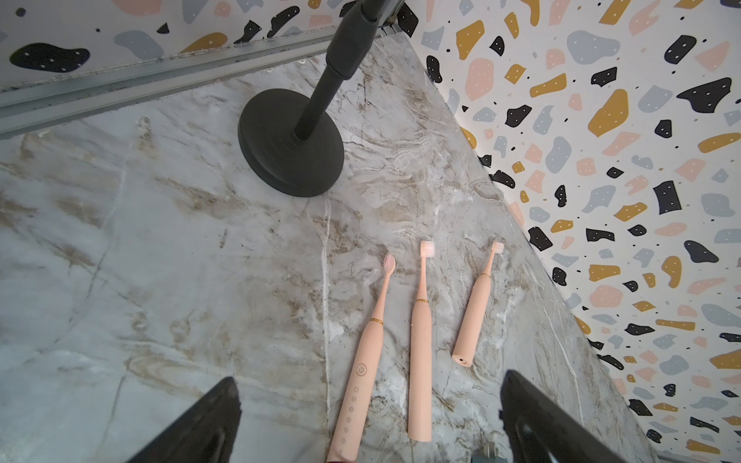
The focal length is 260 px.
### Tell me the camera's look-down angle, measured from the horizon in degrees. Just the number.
51

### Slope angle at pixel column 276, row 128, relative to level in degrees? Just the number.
8

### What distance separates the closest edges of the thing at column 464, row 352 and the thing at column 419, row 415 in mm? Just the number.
53

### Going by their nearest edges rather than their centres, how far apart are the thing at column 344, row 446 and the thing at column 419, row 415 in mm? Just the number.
38

